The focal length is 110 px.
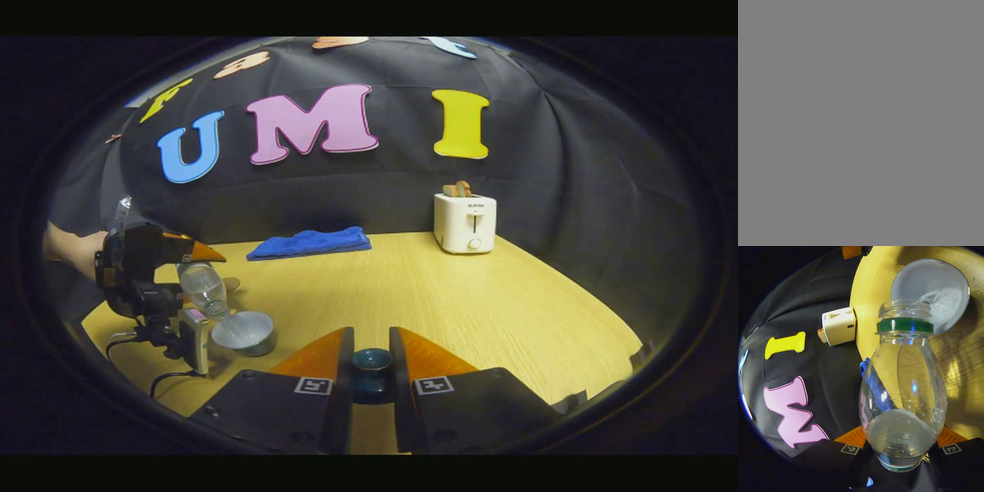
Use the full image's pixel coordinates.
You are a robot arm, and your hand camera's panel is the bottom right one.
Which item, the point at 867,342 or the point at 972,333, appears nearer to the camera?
the point at 972,333

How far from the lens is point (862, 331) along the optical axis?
42.2cm

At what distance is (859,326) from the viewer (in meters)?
0.453

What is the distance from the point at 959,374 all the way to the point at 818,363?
56.2 centimetres

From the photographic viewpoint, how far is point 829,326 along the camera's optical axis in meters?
0.445

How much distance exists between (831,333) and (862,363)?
0.765 feet

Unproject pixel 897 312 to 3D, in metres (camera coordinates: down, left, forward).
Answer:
(-0.044, -0.021, 0.063)

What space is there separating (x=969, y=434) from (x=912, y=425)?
0.503 feet

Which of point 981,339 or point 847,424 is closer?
point 981,339

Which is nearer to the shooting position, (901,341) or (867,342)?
(901,341)

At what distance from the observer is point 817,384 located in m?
0.483

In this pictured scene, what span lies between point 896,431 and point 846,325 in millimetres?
499

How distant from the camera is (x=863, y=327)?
0.397 m

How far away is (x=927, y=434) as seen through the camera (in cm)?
5.5

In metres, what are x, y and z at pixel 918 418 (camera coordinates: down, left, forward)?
(0.038, -0.035, 0.057)

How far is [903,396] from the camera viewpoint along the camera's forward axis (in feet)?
0.196

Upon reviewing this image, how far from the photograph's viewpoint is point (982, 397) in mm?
63
